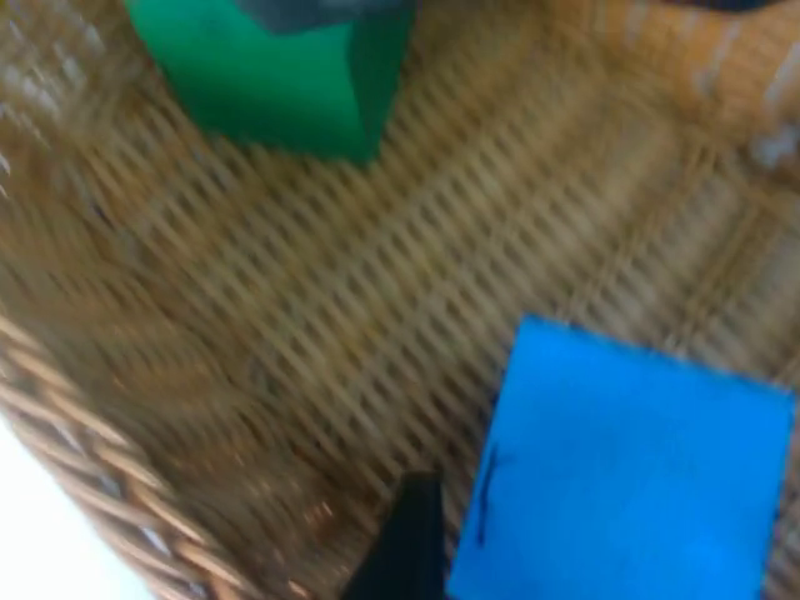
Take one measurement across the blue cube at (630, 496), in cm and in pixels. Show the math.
True size ≈ 4.8 cm
Opposite edges: (483, 455), (769, 536)
Apparent size = √((769 - 483)² + (536 - 455)²) = 297 px
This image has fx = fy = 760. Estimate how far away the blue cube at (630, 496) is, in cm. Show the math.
Depth = focal length · true size / apparent size = 760 · 4.8 / 297 = 12.3 cm
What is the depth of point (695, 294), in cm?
19.2
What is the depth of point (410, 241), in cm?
20.3
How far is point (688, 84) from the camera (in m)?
0.200
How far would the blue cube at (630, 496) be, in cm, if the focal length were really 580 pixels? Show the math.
Depth = focal length · true size / apparent size = 580 · 4.8 / 297 = 9.4 cm
